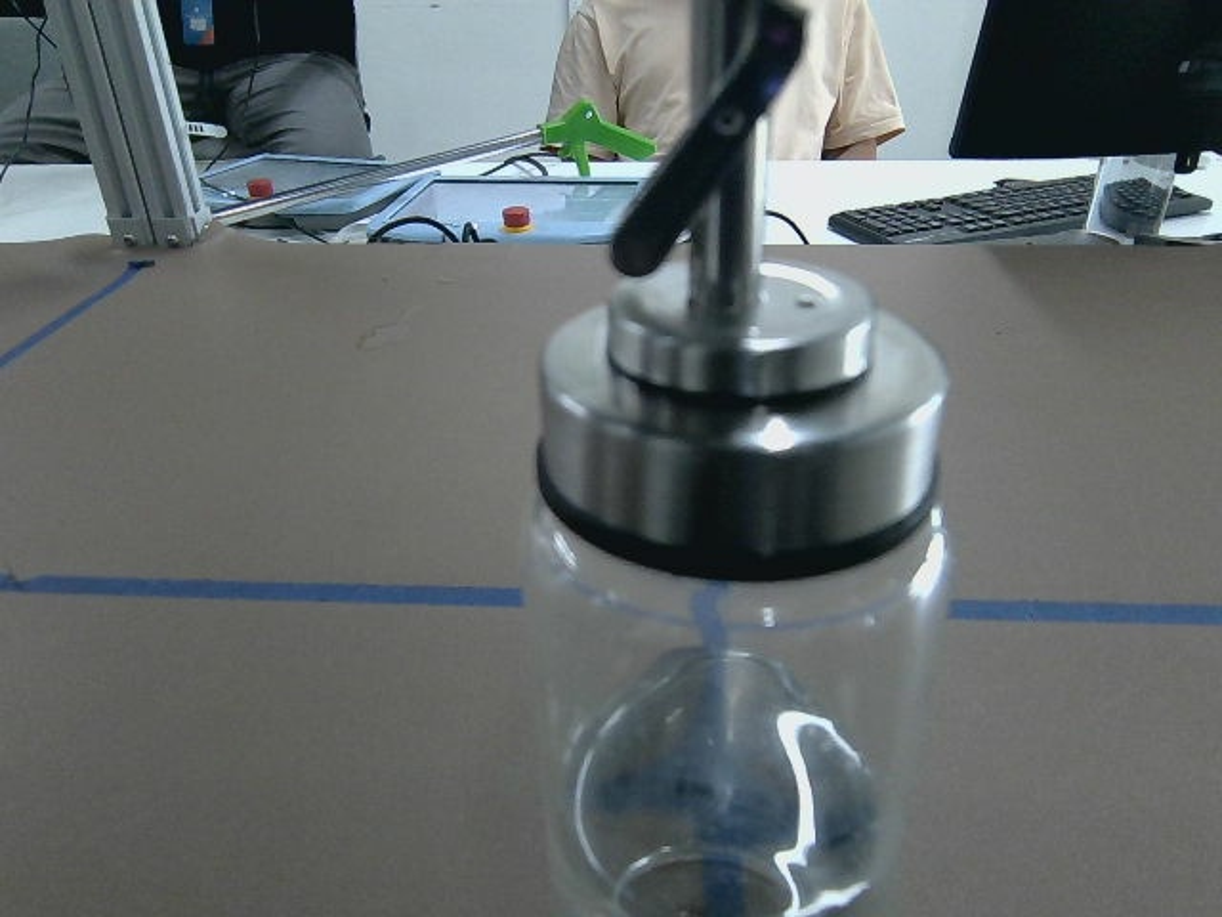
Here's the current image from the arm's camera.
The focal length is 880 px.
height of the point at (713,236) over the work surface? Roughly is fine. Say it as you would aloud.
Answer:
Eighteen centimetres
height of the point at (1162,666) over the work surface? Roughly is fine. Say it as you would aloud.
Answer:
Zero centimetres
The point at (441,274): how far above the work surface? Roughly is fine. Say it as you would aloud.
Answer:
Zero centimetres
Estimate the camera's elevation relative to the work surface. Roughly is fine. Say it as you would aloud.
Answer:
Twenty-one centimetres
